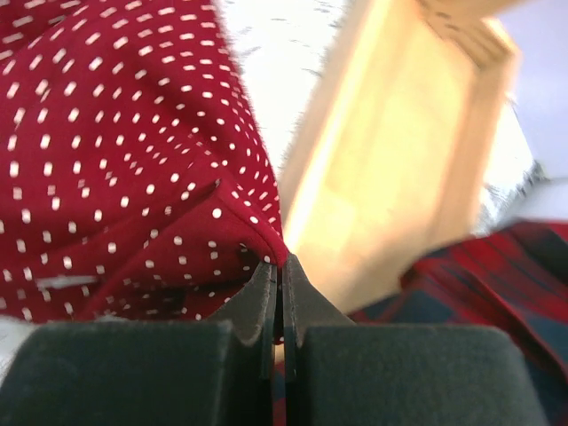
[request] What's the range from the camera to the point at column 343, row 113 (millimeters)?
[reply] approx. 310 millimeters
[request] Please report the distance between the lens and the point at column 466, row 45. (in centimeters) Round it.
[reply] approx. 46 centimeters
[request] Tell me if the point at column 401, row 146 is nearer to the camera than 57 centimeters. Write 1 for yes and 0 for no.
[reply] 1
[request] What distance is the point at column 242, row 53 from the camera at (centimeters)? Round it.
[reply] approx. 32 centimeters
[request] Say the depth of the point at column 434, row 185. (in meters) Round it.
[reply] approx. 0.44 meters
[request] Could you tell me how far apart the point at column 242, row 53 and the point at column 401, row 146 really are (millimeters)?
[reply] approx. 213 millimeters
